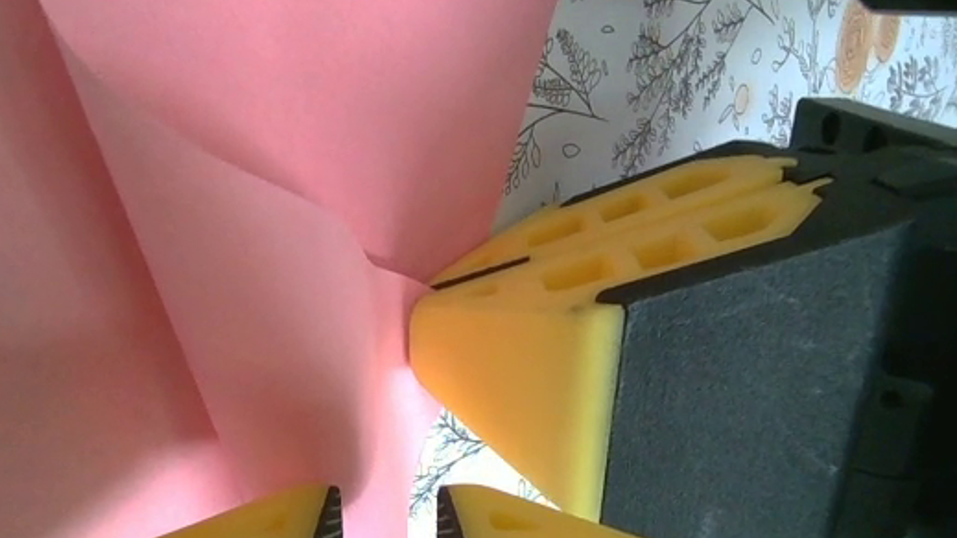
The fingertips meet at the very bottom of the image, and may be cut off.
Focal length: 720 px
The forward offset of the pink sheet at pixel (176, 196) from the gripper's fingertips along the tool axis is 15 millimetres.
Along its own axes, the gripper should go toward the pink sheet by 27 millimetres to the left and 39 millimetres up.
